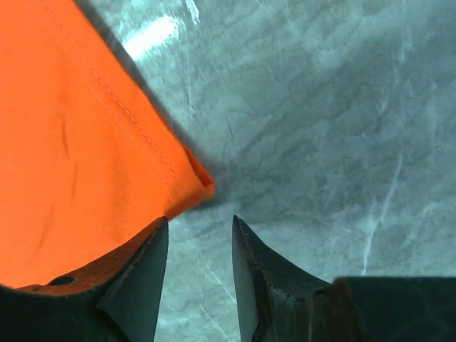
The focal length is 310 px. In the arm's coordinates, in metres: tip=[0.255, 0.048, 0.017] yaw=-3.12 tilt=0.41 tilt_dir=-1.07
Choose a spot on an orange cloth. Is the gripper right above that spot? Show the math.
Orange cloth: at (67, 161)
Spot straight below the gripper: (203, 215)
Error right in the image ≈ -0.068 m
Error up in the image ≈ 0.024 m
Image right, in the arm's axes = (cos(yaw), sin(yaw)) = (cos(-3.12), sin(-3.12)) = (-1.000, -0.022)
Image up, in the arm's axes = (-sin(yaw), cos(yaw)) = (0.022, -1.000)
Move = error right × image right + error up × image up = -0.068 × (-1.000, -0.022) + 0.024 × (0.022, -1.000) = (0.069, -0.023) m
Target = tip + move = (0.255, 0.048) + (0.069, -0.023) = (0.324, 0.025) m
Length of the move = √(0.069² + (-0.023)²) = 0.073 m
Lined up (within 0.02 m)? 0.073 ≥ 0.02, so no
